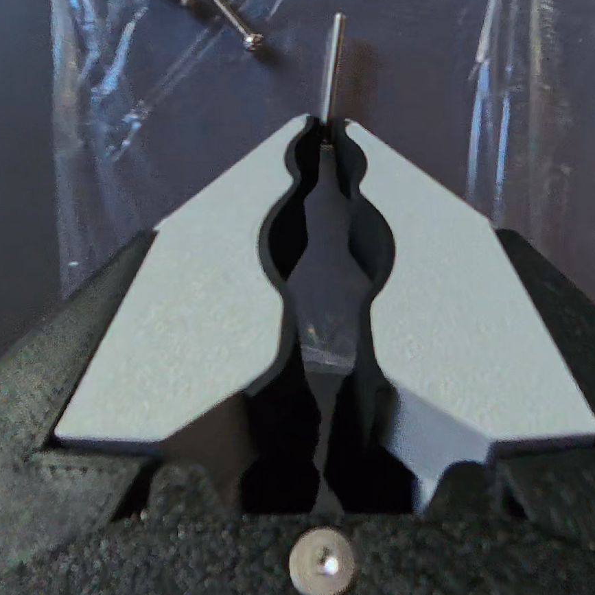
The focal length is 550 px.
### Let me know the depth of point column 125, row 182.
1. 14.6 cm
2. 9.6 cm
1.

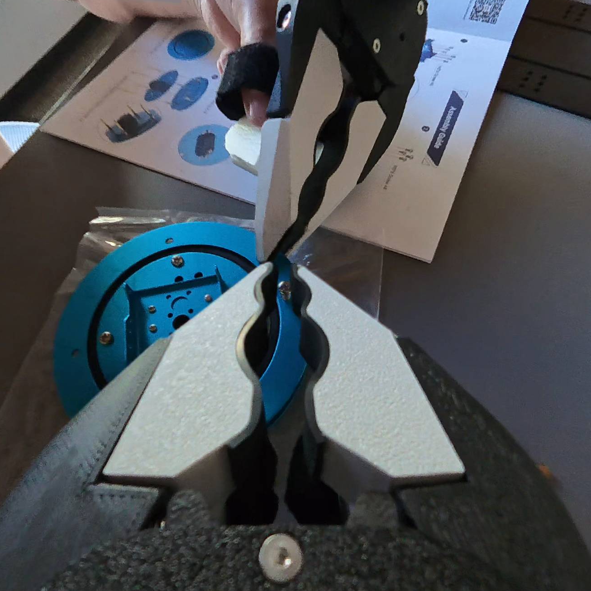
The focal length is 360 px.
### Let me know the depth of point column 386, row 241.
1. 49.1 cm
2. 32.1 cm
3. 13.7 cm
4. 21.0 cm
4.

